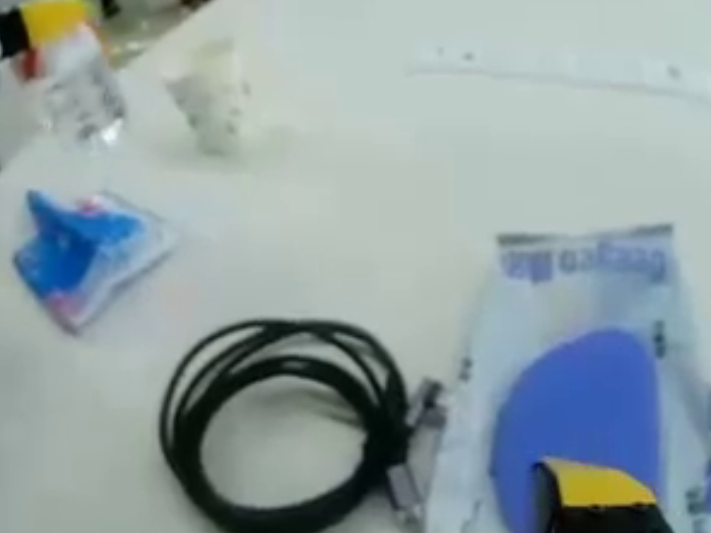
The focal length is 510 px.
### What distance separates the surface at (251, 44) from the camera in centimetres?
58.4 centimetres

### How far are the surface at (343, 302) and the surface at (601, 145) from each other in centimetres?
21.1 centimetres

### In this picture, how far from the camera is the surface at (601, 145) in centimetres?
32.0 centimetres

